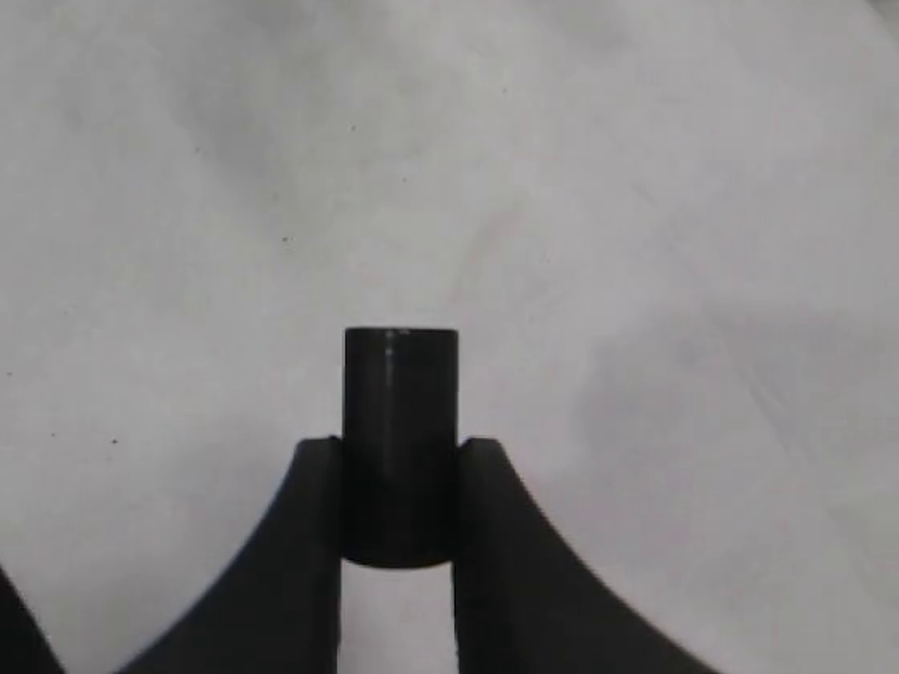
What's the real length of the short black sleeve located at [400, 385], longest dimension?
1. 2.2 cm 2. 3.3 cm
2.
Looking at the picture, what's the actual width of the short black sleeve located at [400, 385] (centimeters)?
1.6 cm
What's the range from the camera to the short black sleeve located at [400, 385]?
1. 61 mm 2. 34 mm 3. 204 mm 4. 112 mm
4.
